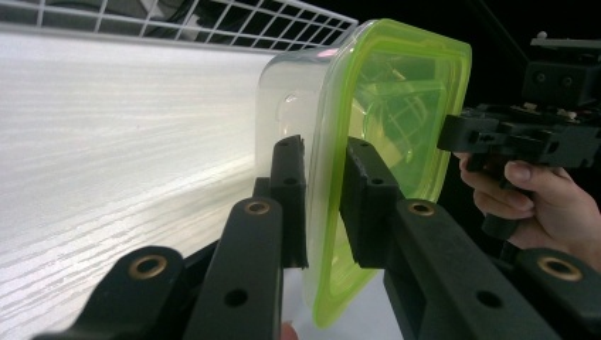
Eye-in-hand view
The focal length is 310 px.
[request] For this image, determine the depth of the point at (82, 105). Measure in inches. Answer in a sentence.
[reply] The depth of the point at (82, 105) is 6.0 inches.
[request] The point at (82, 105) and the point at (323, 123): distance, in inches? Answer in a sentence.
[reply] The estimated distance from the point at (323, 123) to the point at (82, 105) is 5.1 inches.
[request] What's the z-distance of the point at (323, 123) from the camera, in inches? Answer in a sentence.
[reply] Seen from the camera, the point at (323, 123) lies at a depth of 4.0 inches.
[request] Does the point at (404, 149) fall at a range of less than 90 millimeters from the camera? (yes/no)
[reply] no
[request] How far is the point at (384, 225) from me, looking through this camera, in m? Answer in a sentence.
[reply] The point at (384, 225) is at a depth of 0.086 meters.
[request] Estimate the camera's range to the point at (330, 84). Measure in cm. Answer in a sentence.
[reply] The distance between the lens and the point at (330, 84) is 9.9 centimeters.
